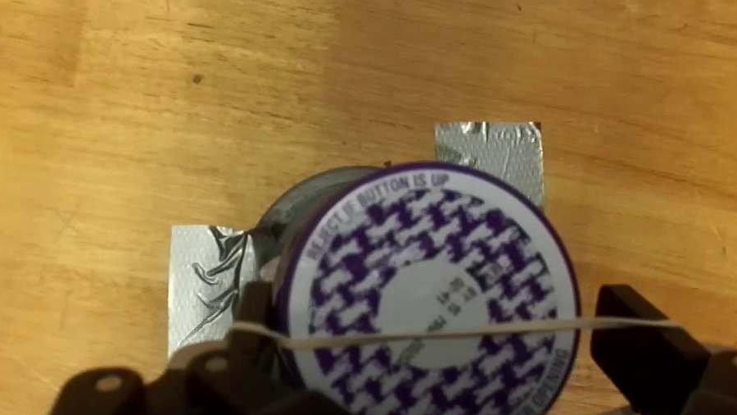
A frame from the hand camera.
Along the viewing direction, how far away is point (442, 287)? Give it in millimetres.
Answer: 132
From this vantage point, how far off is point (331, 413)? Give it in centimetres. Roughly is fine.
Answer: 9
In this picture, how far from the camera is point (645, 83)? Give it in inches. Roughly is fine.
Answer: 11
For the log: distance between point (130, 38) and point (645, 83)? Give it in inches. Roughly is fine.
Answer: 9
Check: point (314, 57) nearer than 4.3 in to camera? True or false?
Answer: False
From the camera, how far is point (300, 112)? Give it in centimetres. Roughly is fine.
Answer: 26
